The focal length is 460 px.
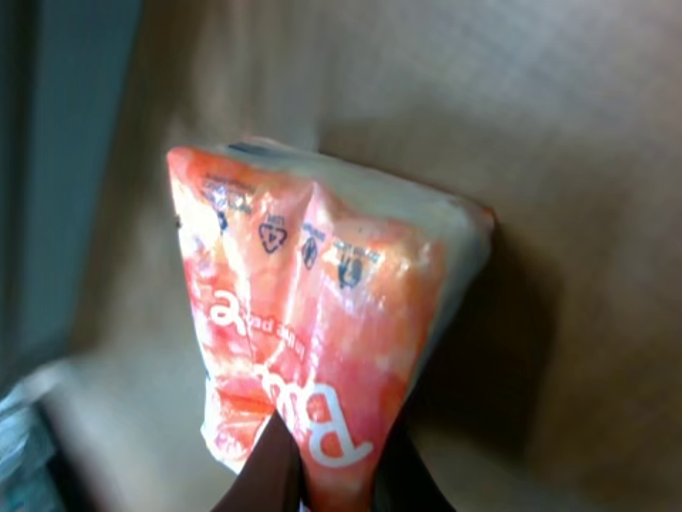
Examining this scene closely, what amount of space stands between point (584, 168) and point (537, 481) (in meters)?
0.055

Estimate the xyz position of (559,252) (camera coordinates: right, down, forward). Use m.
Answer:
(0.034, -0.001, 0.071)

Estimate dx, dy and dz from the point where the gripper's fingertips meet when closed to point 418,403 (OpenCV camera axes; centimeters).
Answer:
(1.7, -0.4, 0.1)

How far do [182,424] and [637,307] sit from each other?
164 mm

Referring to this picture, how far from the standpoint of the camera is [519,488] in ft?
0.278

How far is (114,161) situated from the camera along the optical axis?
0.538 feet

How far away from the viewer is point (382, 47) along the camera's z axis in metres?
0.083

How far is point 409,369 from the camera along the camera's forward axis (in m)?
0.061

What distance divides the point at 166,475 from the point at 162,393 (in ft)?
0.152

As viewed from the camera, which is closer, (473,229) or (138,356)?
(473,229)

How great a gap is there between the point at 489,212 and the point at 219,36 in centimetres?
8.0

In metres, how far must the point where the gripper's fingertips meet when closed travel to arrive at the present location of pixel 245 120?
0.074

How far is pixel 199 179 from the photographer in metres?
0.076

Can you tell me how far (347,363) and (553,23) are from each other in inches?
2.19

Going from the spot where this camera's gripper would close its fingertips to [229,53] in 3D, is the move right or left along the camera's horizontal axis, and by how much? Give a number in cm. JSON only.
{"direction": "left", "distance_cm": 2.6}

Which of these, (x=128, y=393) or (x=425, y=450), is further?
(x=128, y=393)

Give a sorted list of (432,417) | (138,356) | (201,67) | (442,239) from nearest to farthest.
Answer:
(442,239), (432,417), (201,67), (138,356)

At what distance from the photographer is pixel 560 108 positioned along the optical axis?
0.066m

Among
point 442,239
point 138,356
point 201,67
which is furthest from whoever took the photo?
point 138,356

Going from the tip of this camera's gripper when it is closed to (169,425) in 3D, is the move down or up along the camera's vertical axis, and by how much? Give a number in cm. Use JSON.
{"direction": "down", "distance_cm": 3.5}

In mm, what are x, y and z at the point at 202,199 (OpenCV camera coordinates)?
(-23, -9, 77)

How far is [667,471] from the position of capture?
68 mm

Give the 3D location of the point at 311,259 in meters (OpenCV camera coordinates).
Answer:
(-0.004, 0.001, 0.065)

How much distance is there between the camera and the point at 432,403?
9.4 cm

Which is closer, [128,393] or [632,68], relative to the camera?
[632,68]

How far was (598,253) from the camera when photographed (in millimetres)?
67

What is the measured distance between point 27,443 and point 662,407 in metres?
0.380
